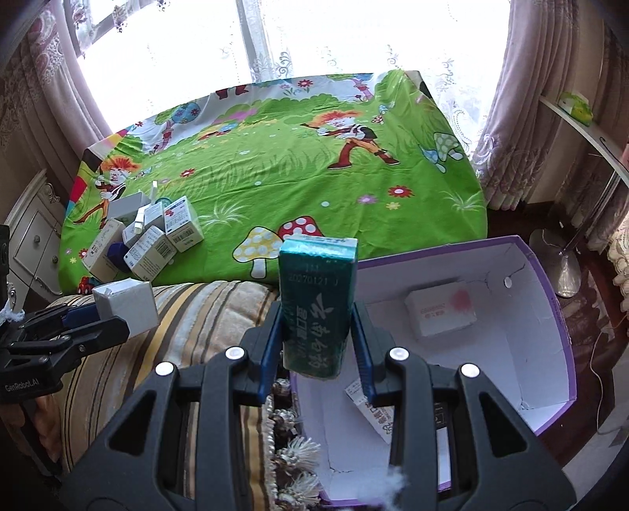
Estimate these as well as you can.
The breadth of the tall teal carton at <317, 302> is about 3 centimeters.
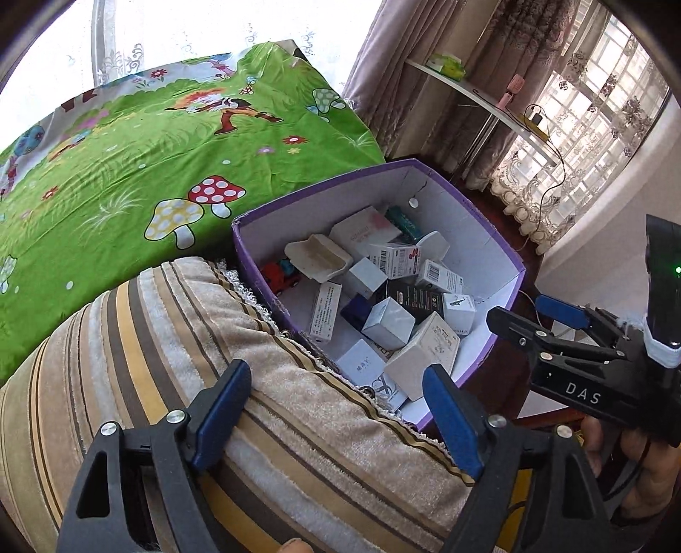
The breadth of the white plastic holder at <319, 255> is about 7 centimeters.
